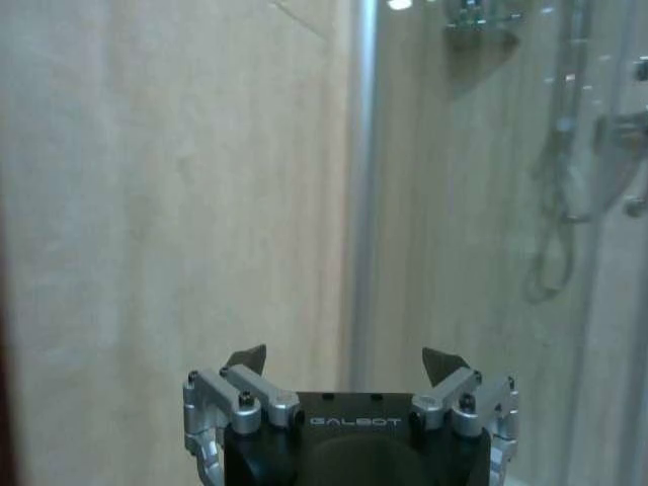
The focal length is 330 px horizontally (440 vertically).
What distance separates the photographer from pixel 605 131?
102.5 cm

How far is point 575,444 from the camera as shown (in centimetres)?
116.3

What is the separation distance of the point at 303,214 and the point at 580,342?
1130 mm

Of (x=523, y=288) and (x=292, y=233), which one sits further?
(x=523, y=288)

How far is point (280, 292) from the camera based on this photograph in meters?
0.51

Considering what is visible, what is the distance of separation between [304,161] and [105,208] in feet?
0.96

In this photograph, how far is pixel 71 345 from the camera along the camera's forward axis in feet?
0.94

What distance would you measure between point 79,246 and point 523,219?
790mm

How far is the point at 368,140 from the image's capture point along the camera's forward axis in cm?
62.7

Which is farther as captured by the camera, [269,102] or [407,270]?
[407,270]

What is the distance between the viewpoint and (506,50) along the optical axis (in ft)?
2.90

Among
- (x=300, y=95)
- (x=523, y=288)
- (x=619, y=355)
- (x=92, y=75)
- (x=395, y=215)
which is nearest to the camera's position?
(x=92, y=75)

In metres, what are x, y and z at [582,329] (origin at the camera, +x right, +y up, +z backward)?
(0.875, -0.220, -1.123)

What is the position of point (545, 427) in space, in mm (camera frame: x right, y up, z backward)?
(803, -510, -1207)

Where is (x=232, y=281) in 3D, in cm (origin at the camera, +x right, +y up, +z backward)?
(-12.5, -3.7, -43.0)

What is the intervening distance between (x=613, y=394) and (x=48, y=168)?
150.9 centimetres

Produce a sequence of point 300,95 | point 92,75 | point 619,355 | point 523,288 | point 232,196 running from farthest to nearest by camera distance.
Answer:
point 619,355 → point 523,288 → point 300,95 → point 232,196 → point 92,75

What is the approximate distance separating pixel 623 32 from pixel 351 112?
0.98m

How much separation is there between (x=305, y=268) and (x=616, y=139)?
1.08 m

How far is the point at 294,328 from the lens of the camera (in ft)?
1.80

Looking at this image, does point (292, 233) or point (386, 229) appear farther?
point (386, 229)

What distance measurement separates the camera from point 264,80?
0.45 meters

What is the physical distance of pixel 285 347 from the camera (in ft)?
1.75
